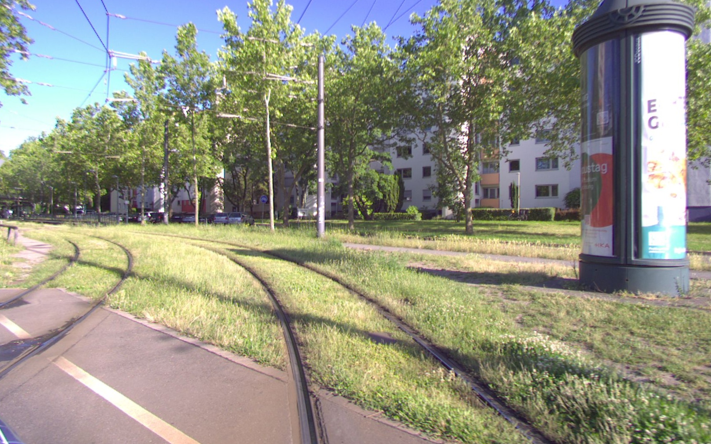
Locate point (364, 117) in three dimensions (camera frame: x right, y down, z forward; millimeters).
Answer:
(597, -6725, 28467)

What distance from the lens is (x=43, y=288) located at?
7.41 metres

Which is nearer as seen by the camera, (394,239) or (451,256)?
(451,256)

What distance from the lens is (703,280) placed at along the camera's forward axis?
6.78 meters

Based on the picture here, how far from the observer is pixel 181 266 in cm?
940

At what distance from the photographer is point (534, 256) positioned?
1153 centimetres

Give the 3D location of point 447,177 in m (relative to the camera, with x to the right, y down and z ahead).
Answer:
(8.40, -3.93, 39.89)

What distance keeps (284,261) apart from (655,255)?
25.0 feet

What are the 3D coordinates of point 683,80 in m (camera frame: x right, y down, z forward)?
(5.02, -2.12, 6.79)

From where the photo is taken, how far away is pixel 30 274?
8993mm

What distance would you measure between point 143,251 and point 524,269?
35.2ft

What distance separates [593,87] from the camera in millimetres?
7255

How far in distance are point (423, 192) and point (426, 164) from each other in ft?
11.3

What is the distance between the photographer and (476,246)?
569 inches

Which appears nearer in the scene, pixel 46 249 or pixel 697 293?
pixel 697 293

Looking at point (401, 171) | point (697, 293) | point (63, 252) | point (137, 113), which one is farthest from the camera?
point (401, 171)

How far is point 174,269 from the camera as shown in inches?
337

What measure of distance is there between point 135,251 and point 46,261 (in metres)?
2.42

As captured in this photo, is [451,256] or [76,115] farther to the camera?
[76,115]

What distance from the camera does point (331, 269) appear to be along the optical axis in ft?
31.7

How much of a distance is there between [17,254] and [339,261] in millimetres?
9368

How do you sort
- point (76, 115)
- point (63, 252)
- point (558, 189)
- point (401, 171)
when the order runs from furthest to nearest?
point (401, 171)
point (558, 189)
point (76, 115)
point (63, 252)

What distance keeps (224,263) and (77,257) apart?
16.5ft
